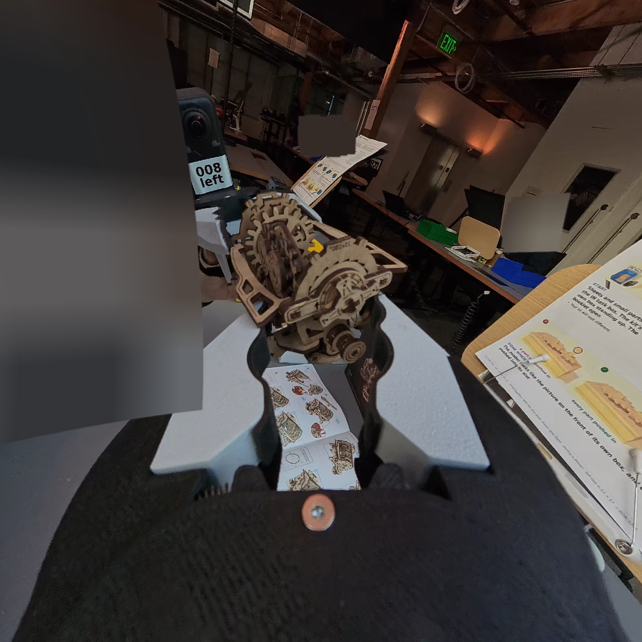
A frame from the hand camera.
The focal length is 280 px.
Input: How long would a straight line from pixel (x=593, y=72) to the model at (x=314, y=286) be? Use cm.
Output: Straight line: 577.2 cm.
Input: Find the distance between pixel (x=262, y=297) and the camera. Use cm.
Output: Estimated at 12.2 cm.
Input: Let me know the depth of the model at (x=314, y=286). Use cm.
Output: Its depth is about 11.3 cm.
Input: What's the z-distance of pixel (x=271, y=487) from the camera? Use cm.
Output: Around 33.5 cm.
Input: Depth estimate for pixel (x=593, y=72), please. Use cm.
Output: I'd estimate 347.3 cm.
